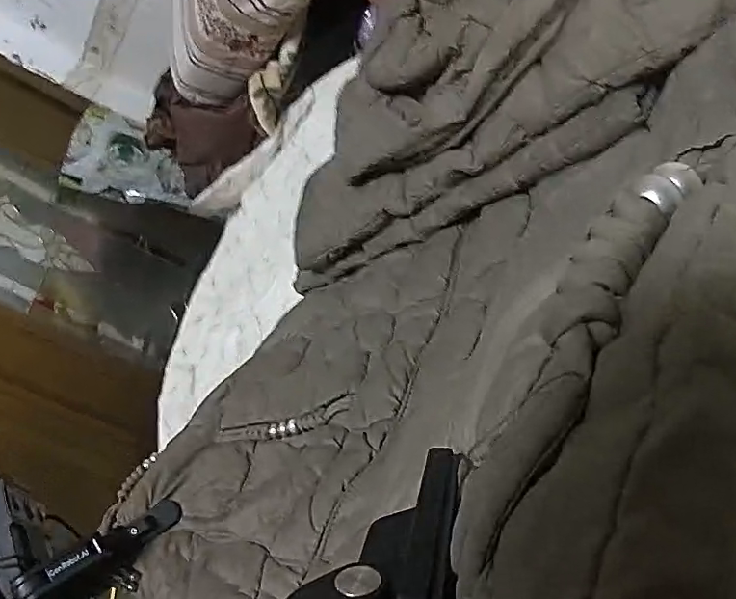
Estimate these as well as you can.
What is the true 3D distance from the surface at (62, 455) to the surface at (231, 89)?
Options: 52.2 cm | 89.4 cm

89.4 cm

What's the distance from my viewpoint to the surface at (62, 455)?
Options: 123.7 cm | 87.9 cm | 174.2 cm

123.7 cm

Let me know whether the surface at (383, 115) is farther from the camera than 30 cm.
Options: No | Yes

Yes

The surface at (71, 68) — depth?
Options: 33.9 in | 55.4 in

55.4 in

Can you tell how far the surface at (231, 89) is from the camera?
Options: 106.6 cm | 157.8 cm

106.6 cm

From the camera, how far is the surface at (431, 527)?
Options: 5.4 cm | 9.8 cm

9.8 cm

